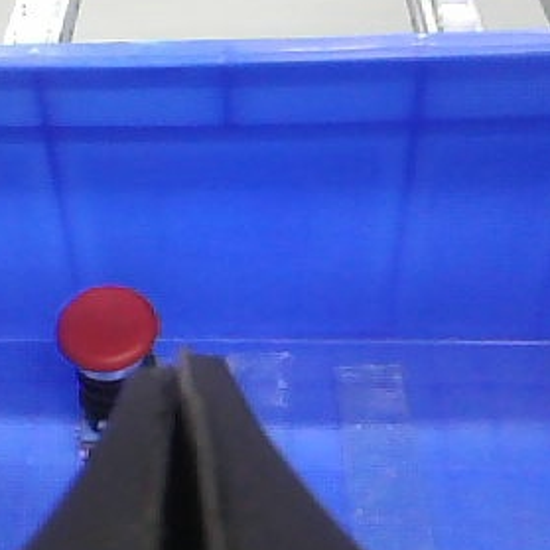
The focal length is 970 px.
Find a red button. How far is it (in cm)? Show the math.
Position in the image: (111, 326)
Edges: (58, 329), (158, 329)
Span in pixels = 158 - 58 = 100 px
Physical span: about 3.8 cm
Depth = focal length * physical span / span in pixels = 970 * 3.8 / 100 = 36.9 cm
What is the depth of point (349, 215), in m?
0.394
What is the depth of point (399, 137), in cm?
36.6
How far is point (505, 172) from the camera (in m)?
0.376
